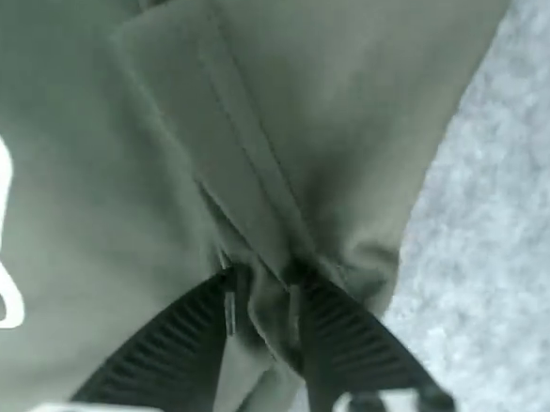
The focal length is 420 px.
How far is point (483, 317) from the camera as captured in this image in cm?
14.6

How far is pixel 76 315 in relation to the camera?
128mm

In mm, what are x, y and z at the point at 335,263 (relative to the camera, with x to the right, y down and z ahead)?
(17, 17, 122)

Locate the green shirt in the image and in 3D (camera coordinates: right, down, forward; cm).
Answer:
(255,140), at (-0.5, -1.7, 10.9)

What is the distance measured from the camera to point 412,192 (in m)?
0.117

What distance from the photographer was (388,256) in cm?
12.4

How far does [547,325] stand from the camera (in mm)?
148

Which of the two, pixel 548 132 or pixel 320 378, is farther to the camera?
pixel 548 132

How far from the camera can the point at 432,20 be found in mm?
97

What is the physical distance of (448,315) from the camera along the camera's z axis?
145 millimetres

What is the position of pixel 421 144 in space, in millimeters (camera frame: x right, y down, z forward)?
(38, -16, 109)

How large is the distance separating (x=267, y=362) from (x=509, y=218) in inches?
3.44

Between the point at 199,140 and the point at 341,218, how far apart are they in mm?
43

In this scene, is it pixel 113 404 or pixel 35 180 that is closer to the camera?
pixel 113 404

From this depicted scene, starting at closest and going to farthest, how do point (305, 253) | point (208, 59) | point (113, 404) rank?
point (113, 404), point (208, 59), point (305, 253)

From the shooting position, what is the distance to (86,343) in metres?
0.132

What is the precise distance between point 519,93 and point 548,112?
0.011 meters

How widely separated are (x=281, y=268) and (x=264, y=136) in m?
0.039
